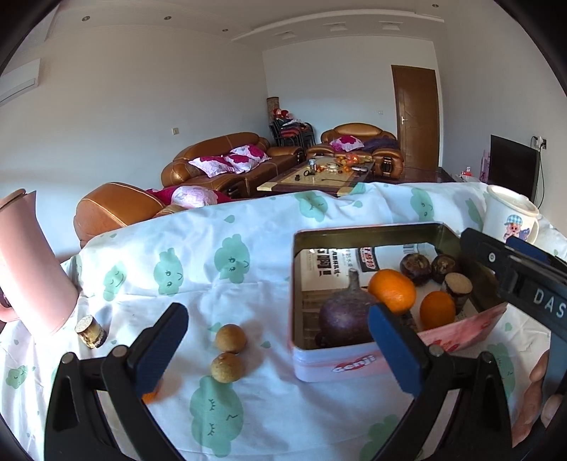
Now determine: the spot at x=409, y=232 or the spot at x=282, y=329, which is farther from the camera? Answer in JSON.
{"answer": "spot at x=409, y=232"}
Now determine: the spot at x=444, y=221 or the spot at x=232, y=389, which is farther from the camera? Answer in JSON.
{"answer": "spot at x=444, y=221"}
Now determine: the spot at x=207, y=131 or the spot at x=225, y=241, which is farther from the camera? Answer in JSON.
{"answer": "spot at x=207, y=131"}
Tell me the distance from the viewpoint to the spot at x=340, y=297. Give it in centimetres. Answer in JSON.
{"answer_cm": 15.2}
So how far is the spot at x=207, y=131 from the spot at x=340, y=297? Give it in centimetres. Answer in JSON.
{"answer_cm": 329.4}
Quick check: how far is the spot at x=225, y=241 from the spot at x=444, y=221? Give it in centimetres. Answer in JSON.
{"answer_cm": 32.4}
